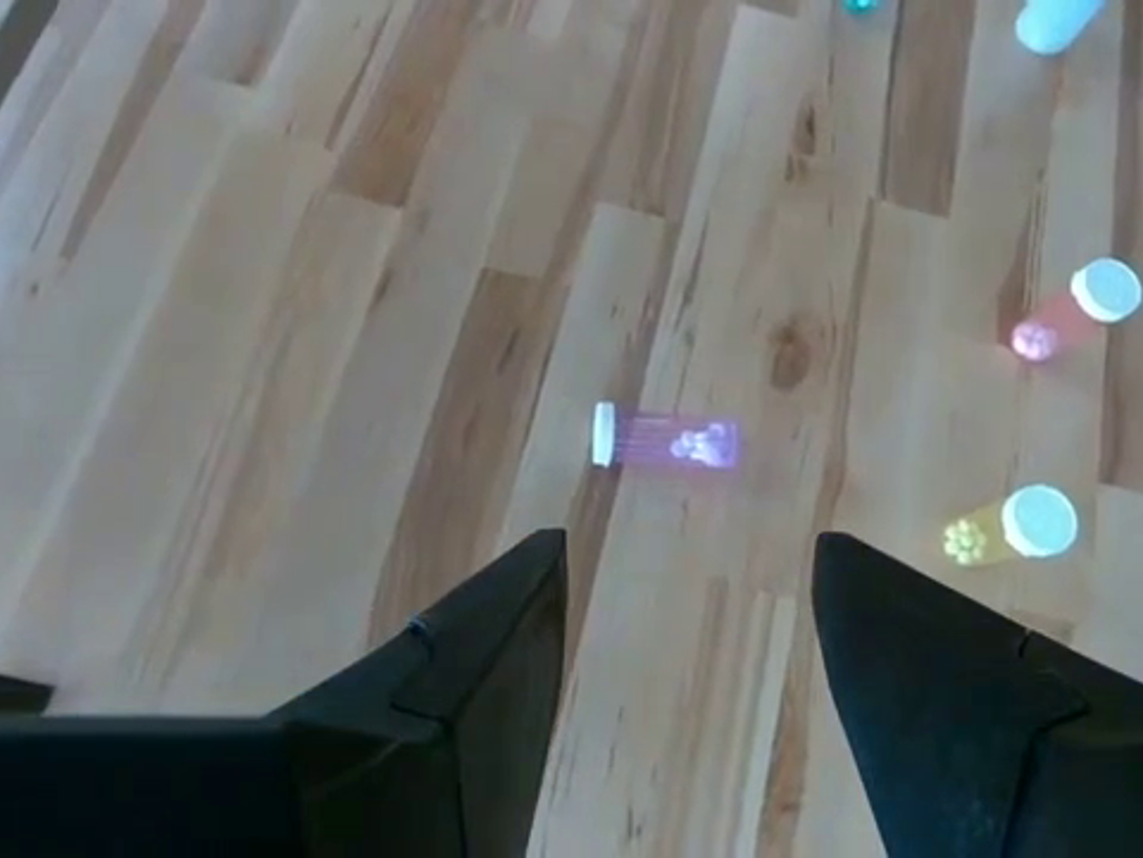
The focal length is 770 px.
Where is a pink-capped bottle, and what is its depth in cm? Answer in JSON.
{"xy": [1101, 299], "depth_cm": 32.2}
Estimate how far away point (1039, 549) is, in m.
0.289
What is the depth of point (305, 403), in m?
0.341
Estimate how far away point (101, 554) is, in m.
0.316
